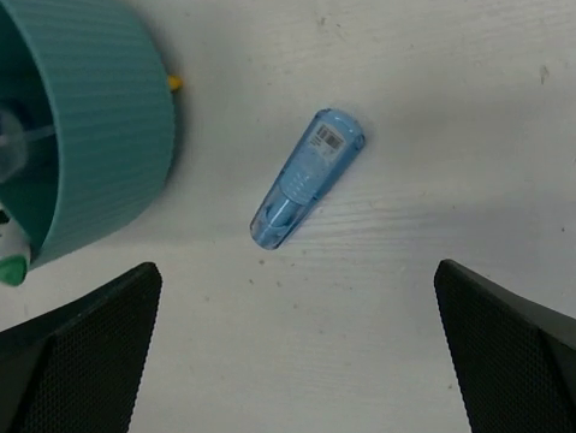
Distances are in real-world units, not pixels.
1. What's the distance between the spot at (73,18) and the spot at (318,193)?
About 13.3cm.
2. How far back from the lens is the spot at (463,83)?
Roughly 20.6cm from the viewpoint.
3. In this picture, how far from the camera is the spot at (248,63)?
Roughly 24.6cm from the viewpoint.
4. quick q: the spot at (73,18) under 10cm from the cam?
No.
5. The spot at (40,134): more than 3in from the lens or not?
Yes.
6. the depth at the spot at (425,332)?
I'd estimate 24.5cm.
